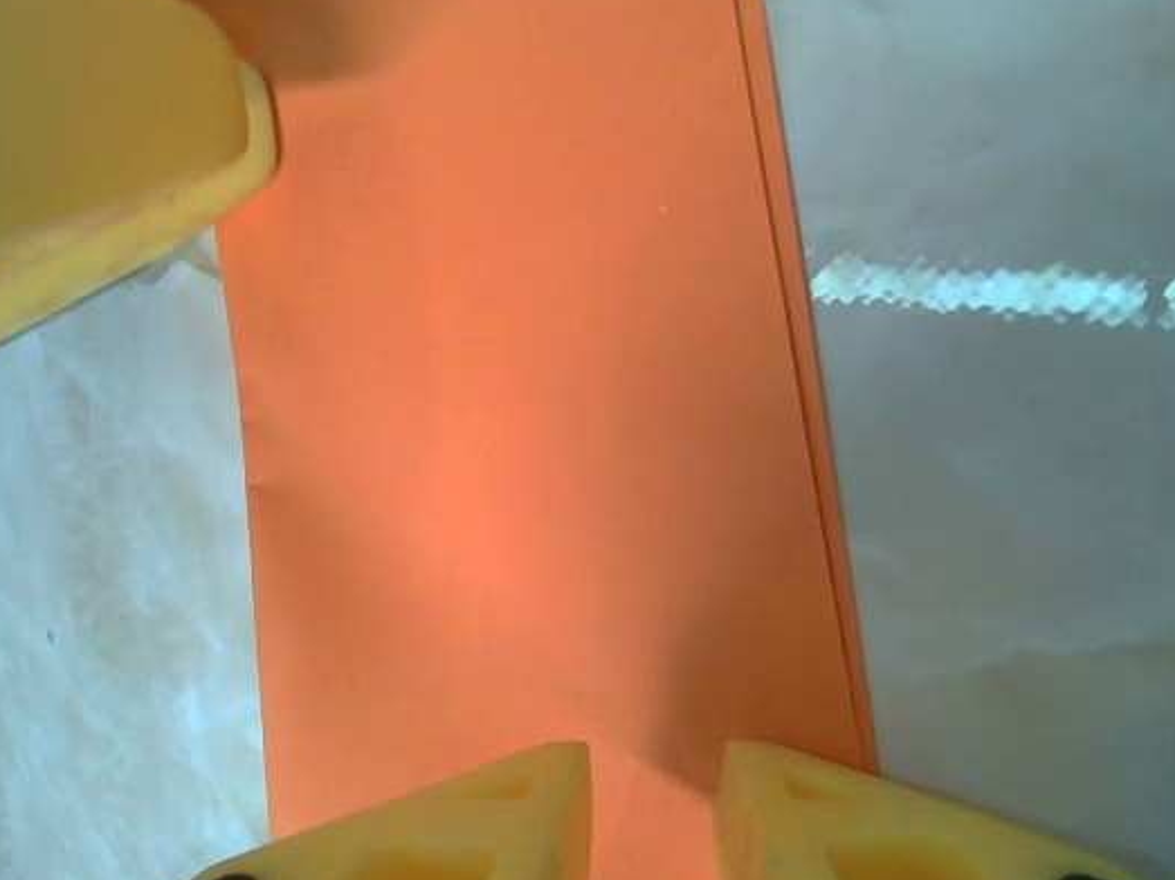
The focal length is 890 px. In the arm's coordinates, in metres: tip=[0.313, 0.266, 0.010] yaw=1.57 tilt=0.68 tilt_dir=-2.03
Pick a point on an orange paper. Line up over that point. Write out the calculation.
Orange paper: pixel (547, 508)
Spot straight below the gripper: (686, 766)
Error right in the picture ≈ -0.019 m
Error up in the picture ≈ 0.027 m
Picture right, in the arm's axes = (cos(yaw), sin(yaw)) = (cos(1.57), sin(1.57)) = (0.001, 1.000)
Picture up, in the arm's axes = (-sin(yaw), cos(yaw)) = (-1.000, 0.001)
Move = error right · picture right + error up · picture up = -0.019 · (0.001, 1.000) + 0.027 · (-1.000, 0.001) = (-0.027, -0.019) m
New position = tip + move = (0.313, 0.266) + (-0.027, -0.019) = (0.286, 0.247) m
Length of the move = √((-0.027)² + (-0.019)²) = 0.033 m
Lined up to begin with (within 0.02 m)? 0.033 ≥ 0.02, so no
